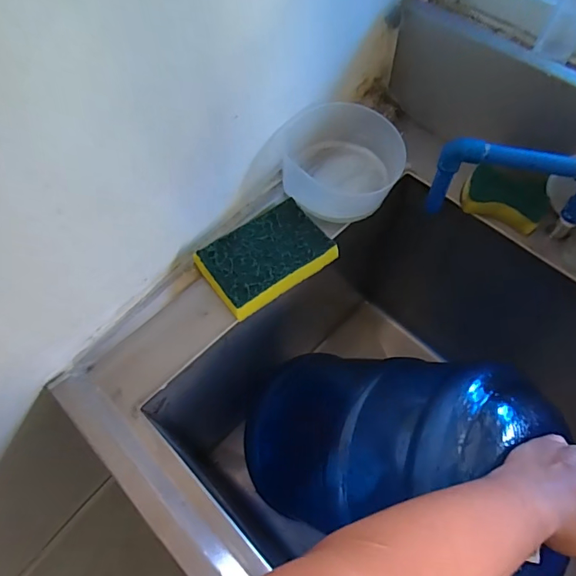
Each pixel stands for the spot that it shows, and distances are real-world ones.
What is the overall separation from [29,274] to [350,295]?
25.79 inches

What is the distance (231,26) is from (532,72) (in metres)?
0.341

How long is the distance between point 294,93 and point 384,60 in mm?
204

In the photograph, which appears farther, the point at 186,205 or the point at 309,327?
the point at 309,327

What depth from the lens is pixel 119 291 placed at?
0.474m

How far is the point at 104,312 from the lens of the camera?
18.55 inches

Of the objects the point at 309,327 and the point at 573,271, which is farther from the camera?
the point at 309,327

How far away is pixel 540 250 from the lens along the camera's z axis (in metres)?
0.561

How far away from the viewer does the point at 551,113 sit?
0.517 m

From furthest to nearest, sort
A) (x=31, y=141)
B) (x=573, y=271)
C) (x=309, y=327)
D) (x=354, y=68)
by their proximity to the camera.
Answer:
(x=309, y=327) → (x=354, y=68) → (x=573, y=271) → (x=31, y=141)

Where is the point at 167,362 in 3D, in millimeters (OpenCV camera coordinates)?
(-128, 79, 468)

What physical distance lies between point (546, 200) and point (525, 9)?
0.764 ft

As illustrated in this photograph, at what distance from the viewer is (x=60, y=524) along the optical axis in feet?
2.327

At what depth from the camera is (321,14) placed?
48.7 centimetres

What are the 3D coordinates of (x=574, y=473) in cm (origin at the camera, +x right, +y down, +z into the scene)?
(23.7, 15.3, 36.2)

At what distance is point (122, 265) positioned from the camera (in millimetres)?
460

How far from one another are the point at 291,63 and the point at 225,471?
638 mm

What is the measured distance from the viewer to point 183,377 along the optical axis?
487 millimetres

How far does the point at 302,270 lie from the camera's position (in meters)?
0.507

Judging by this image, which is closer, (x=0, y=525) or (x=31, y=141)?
(x=31, y=141)

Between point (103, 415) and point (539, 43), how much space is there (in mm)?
648

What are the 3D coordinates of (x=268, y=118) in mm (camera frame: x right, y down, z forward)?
(-22, -192, 497)

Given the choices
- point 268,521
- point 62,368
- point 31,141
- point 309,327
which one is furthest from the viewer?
point 309,327
